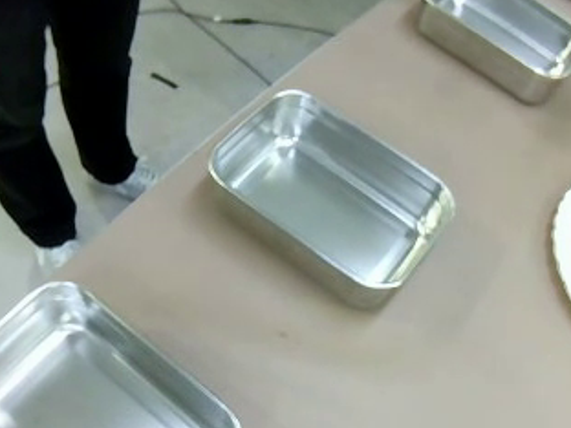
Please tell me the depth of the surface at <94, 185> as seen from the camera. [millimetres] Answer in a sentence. From the viewpoint of this photo, the surface at <94, 185> is 1620 millimetres away.
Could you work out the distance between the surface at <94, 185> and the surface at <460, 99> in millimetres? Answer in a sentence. A straight line from the surface at <94, 185> to the surface at <460, 99> would be 1146 millimetres long.
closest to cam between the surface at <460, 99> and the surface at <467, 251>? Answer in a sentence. Of the surface at <460, 99> and the surface at <467, 251>, the camera is closer to the surface at <467, 251>.
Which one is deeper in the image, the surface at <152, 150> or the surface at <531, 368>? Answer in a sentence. Of the surface at <531, 368> and the surface at <152, 150>, the more remote from the camera is the surface at <152, 150>.
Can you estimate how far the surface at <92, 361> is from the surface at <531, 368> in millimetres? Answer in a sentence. The Euclidean distance from the surface at <531, 368> to the surface at <92, 361> measures 358 millimetres.
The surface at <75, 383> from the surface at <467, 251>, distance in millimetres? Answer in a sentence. Measured in 3D, the distance from the surface at <75, 383> to the surface at <467, 251> is 352 millimetres.
